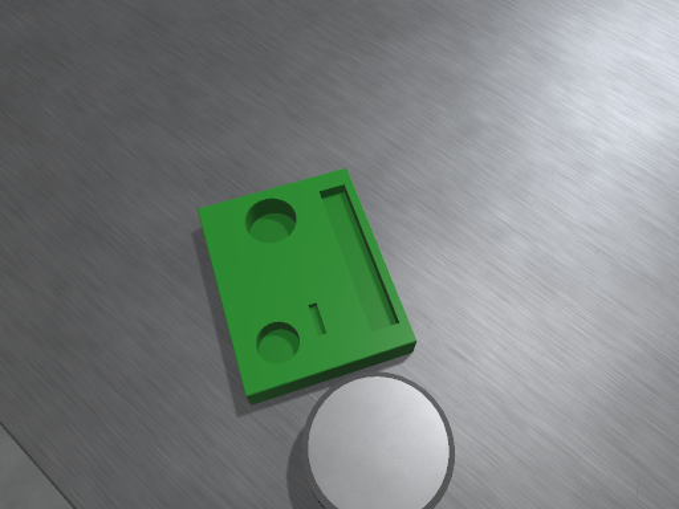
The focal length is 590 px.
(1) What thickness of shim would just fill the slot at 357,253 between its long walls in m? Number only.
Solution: 0.019
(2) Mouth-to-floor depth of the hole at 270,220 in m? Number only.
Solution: 0.020
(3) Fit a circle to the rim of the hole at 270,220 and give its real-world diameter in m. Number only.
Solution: 0.035
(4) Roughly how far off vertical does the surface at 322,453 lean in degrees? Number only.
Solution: 90
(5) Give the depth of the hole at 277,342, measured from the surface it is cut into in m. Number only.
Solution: 0.014
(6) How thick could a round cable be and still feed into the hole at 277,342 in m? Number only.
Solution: 0.027
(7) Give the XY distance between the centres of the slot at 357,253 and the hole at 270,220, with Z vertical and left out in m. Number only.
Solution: 0.064
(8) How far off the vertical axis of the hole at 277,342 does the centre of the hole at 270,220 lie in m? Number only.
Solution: 0.087
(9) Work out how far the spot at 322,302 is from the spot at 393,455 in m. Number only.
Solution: 0.102
